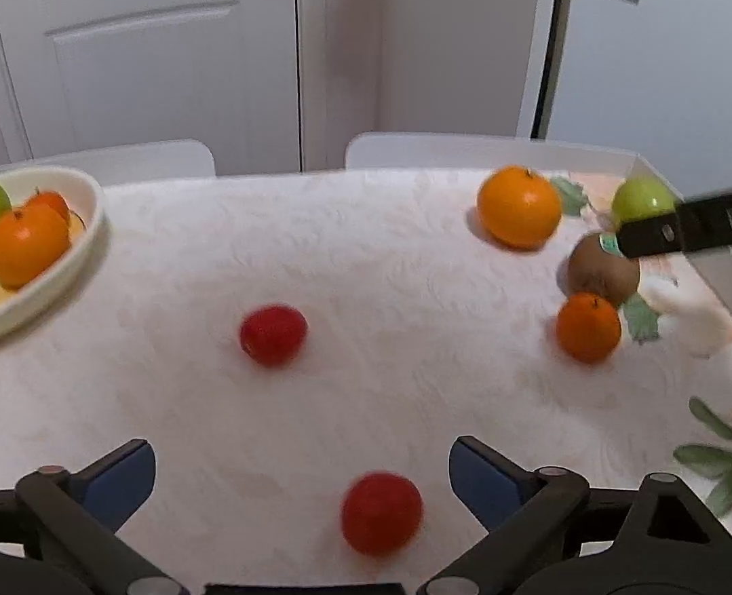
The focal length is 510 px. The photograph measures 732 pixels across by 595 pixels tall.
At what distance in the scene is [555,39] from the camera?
418mm

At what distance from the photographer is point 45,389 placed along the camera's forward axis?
22.4 centimetres

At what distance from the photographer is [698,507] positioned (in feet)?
0.256

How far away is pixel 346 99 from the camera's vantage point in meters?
1.208

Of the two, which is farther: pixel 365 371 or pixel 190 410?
pixel 365 371

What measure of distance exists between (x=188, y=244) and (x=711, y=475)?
0.347m

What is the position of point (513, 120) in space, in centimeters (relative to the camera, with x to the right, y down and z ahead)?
(15.2, -17.9, 47.8)

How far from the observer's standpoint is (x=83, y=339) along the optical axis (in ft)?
0.830

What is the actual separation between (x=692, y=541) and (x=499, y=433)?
0.157 m

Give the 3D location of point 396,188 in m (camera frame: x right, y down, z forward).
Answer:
(0.025, -0.085, 0.391)

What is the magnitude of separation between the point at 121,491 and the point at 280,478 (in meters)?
0.103

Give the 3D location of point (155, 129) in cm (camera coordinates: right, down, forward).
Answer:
(-52.9, -44.4, 117.8)

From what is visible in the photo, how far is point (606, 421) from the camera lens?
236 millimetres

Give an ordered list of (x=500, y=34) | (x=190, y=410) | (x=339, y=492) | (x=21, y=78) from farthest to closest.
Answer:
(x=21, y=78)
(x=500, y=34)
(x=190, y=410)
(x=339, y=492)

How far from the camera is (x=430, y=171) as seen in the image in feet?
1.328

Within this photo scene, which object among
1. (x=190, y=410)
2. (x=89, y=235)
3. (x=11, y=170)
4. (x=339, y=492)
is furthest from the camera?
(x=11, y=170)

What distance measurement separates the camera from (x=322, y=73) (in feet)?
3.781

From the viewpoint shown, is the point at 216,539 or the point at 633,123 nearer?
the point at 216,539

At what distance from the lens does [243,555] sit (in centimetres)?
17.6

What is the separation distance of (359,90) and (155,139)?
53.8cm

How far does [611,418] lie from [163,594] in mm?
241

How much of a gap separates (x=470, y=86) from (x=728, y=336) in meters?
0.422

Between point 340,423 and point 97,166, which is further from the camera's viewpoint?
point 97,166
